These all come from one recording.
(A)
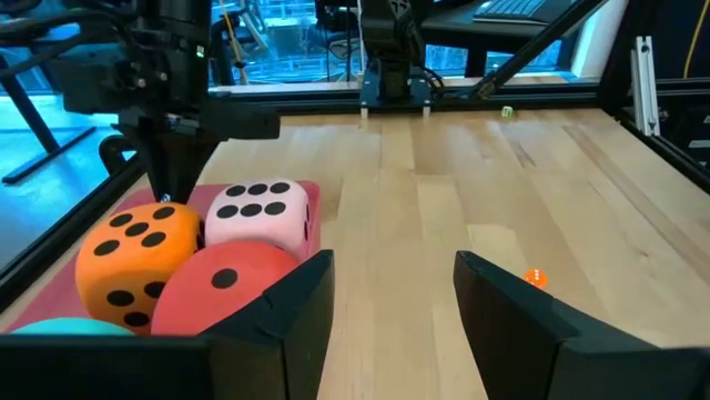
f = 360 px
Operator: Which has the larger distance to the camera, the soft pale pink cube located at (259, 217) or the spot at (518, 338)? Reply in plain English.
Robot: Looks like the soft pale pink cube located at (259, 217).
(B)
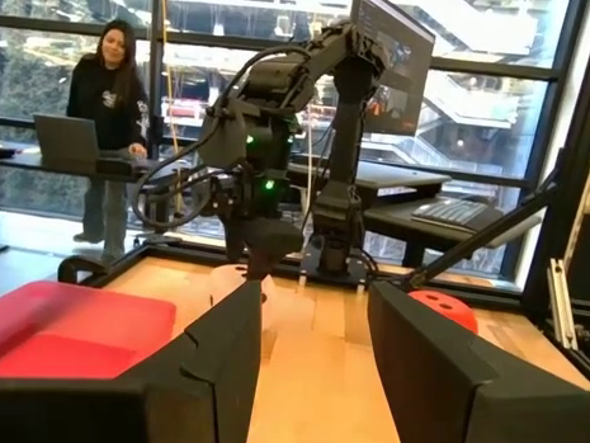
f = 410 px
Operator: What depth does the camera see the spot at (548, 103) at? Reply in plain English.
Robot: It's roughly 255.3 cm from the lens.
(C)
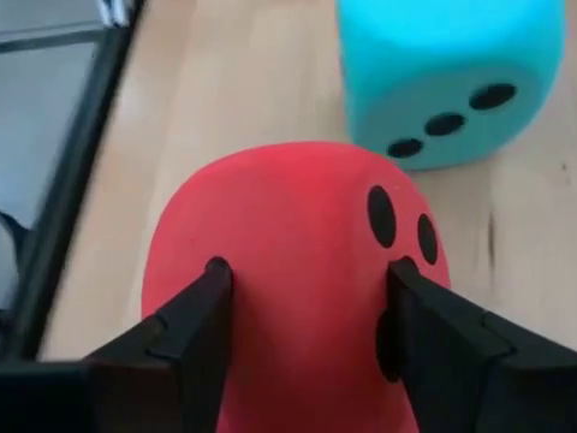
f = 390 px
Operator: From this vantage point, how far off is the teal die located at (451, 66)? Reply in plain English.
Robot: The depth is 14.5 cm.
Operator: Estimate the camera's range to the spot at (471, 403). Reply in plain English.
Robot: I'd estimate 6.6 cm.
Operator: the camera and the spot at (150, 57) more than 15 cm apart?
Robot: Yes
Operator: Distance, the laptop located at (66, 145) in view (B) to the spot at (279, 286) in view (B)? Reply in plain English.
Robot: About 151.0 cm.
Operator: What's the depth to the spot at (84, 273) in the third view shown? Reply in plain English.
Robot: Somewhere near 22.4 cm.
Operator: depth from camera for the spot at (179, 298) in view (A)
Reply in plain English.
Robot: The spot at (179, 298) in view (A) sits about 21.0 cm away.
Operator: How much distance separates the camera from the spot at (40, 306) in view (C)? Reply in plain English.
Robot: Close to 21.9 cm.
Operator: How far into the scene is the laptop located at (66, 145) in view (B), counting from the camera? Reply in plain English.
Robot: That's 173.4 cm.
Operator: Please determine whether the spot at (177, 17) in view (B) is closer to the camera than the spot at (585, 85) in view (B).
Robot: No
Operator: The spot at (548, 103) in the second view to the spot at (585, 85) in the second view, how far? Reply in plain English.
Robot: My estimate is 226.9 cm.
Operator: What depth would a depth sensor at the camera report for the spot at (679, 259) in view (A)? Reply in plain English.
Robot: It's about 33.2 cm away.
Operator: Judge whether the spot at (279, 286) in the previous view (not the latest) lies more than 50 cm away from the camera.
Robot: Yes
